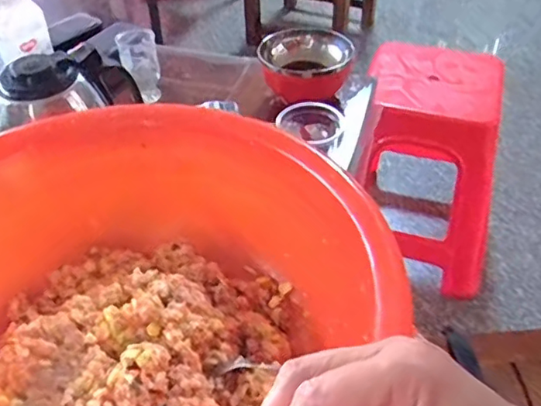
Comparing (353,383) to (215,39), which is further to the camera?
(215,39)

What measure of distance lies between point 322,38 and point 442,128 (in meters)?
0.531

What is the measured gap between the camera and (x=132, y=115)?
525 millimetres

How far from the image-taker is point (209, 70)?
2.716ft

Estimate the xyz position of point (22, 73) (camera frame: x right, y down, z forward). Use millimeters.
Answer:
(-243, -127, 560)

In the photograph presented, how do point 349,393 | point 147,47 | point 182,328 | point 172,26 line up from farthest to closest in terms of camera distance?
point 172,26, point 147,47, point 182,328, point 349,393

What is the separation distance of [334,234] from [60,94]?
32.2cm

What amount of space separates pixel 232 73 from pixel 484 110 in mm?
665

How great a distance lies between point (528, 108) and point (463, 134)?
40.78 inches

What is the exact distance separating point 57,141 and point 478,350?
25.13 inches

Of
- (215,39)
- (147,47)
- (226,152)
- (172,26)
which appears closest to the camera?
(226,152)

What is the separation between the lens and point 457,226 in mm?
1333

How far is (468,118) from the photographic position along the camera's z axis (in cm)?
122.1

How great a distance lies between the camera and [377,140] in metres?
1.267

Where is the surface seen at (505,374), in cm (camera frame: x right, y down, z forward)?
(33.4, 24.3, 80.9)

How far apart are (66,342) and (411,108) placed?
0.955 meters

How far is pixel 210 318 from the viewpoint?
46.5cm

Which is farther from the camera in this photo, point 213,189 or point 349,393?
point 213,189

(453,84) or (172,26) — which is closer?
(453,84)

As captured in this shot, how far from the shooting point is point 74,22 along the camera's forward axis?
0.858 m

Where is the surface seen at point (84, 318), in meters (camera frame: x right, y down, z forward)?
(-0.142, 0.088, 0.435)

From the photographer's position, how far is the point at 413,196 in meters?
1.702

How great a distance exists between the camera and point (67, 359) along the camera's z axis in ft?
1.381
